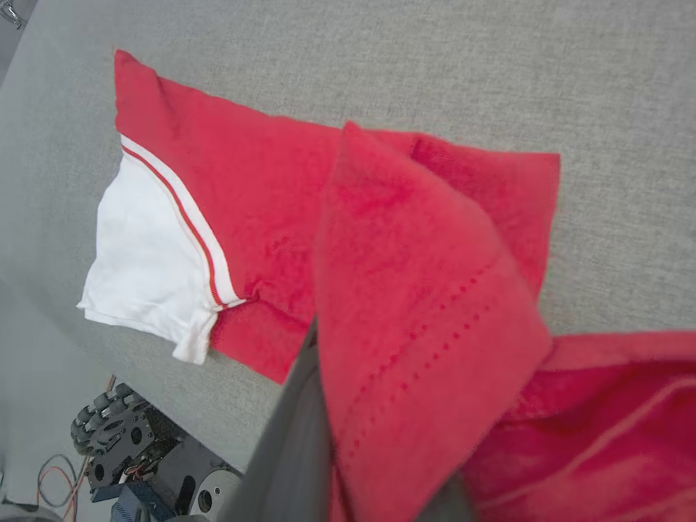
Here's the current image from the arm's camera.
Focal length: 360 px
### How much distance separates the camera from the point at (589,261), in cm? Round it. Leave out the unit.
15

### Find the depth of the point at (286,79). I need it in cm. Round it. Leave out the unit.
22

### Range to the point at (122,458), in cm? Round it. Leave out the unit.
50

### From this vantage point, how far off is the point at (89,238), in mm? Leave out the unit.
303

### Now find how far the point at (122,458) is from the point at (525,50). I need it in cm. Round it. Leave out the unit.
66

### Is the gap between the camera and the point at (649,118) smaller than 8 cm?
No.

